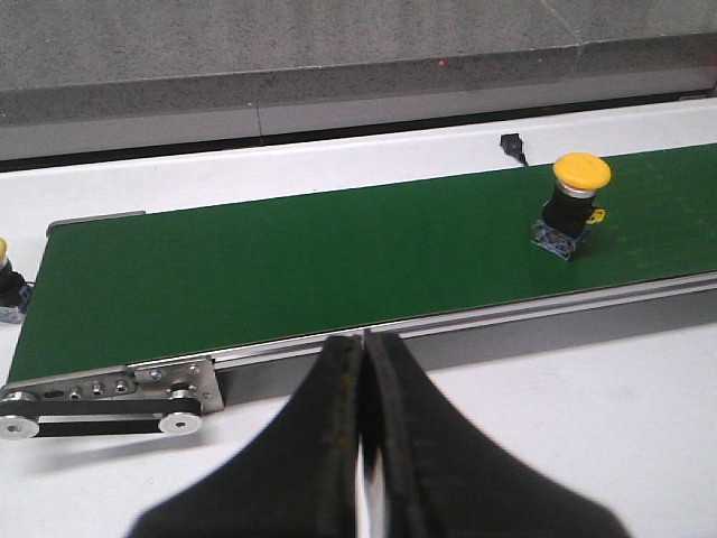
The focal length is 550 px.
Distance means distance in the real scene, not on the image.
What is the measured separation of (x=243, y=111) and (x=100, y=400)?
0.363 metres

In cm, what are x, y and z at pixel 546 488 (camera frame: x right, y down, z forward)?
(2.1, 2.8, 6.3)

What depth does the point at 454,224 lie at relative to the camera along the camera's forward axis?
44.9cm

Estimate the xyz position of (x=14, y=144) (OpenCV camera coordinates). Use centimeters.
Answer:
(-37.2, -10.8, 59.7)

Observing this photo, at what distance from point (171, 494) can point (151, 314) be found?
0.119 m

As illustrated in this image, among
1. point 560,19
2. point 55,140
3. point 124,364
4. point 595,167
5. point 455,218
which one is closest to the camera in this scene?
point 124,364

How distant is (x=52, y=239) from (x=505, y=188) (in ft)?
1.233

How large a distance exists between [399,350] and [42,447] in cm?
38.6

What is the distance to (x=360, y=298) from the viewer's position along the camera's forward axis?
0.396 meters

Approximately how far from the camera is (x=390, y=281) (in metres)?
0.406

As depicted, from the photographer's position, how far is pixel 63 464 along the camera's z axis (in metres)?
0.382

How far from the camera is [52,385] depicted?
34.8 centimetres

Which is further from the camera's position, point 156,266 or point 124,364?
point 156,266

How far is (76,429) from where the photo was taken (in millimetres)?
359

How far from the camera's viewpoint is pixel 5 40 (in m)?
0.624

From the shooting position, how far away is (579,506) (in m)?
0.059

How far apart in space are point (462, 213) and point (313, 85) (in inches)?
9.70

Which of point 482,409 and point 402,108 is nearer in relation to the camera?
point 482,409

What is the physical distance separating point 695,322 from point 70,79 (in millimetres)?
629

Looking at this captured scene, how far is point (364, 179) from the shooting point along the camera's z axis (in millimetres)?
602

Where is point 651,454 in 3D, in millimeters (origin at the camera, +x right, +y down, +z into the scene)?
(204, 147, 386)

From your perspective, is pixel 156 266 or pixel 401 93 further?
pixel 401 93

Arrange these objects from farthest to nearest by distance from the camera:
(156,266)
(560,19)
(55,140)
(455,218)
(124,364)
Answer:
(560,19)
(55,140)
(455,218)
(156,266)
(124,364)
